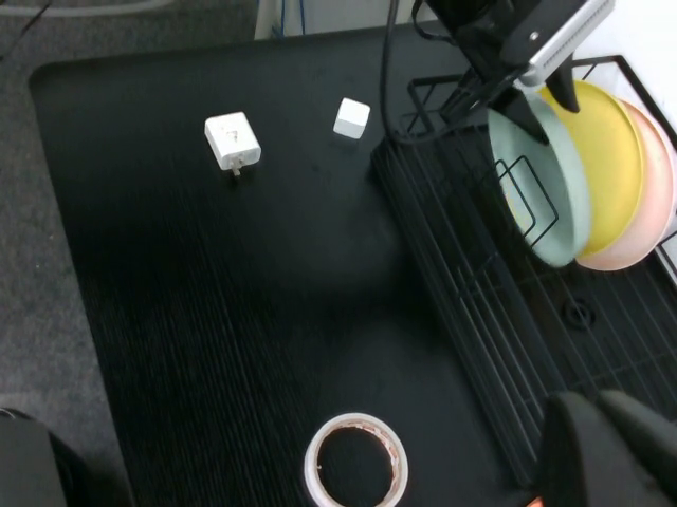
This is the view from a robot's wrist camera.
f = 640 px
Out of the surface at (640, 302) and the desk @ (212, 296), closest to the camera is the desk @ (212, 296).
The surface at (479, 489) appears at a camera distance of 0.617 m.
Comparing the surface at (124, 375) with the surface at (66, 307), the object at greater depth is the surface at (66, 307).
The distance from the camera to the surface at (550, 52) is 0.470 m.
Measured from the camera, the closer of the surface at (546, 64) and the surface at (565, 462) is the surface at (565, 462).
The estimated distance from the desk @ (212, 296) to the surface at (550, 52) is 0.374 m.
